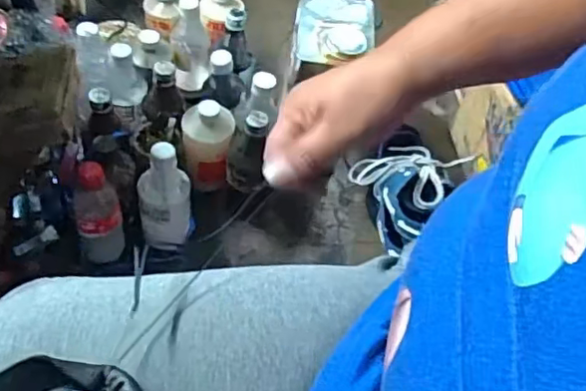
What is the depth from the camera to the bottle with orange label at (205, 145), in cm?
85.8
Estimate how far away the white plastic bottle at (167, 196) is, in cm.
78.1
